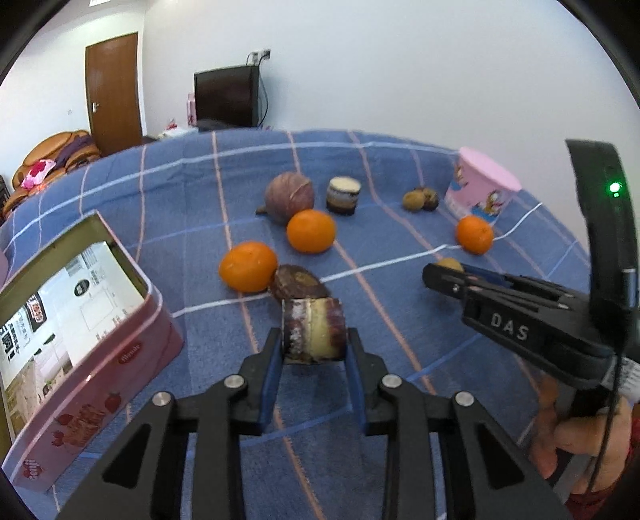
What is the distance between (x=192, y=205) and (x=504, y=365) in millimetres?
321

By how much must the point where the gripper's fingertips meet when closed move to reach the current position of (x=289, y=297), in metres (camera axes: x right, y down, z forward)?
(-0.014, -0.021, 0.011)

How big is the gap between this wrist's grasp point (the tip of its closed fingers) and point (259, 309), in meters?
0.048

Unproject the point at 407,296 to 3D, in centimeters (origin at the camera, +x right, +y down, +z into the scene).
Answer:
(7.3, 1.7, 18.1)

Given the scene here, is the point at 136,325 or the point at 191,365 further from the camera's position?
the point at 191,365

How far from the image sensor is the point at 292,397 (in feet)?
0.400

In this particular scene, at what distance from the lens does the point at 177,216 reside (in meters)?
0.216

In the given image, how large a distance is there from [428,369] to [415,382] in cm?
1.5

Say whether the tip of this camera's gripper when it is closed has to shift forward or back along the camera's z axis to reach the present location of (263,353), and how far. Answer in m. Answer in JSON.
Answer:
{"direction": "back", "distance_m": 0.035}

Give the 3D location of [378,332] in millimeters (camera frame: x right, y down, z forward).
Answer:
(44, 39, 157)

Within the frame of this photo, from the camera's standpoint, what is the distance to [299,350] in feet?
0.346

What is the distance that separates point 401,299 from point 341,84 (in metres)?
1.224

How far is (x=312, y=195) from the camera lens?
0.691 ft

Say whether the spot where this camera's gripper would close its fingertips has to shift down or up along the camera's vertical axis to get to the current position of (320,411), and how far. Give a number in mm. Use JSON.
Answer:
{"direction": "down", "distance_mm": 39}

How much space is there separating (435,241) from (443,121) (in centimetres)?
89.9

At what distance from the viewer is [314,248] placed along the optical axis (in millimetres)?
195

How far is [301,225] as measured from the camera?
189mm

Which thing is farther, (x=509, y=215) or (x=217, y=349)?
(x=509, y=215)

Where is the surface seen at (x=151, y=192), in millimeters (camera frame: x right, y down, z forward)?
(-174, -87, 211)

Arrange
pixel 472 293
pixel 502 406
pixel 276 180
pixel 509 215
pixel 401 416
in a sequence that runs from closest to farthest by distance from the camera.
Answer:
pixel 401 416 → pixel 472 293 → pixel 502 406 → pixel 276 180 → pixel 509 215

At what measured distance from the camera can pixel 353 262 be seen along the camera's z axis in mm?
201

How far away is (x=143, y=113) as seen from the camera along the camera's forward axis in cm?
252.4

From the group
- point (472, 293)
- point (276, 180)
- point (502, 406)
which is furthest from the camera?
point (276, 180)

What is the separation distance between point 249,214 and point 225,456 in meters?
0.222

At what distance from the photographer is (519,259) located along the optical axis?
245mm

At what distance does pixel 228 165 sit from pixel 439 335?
260mm
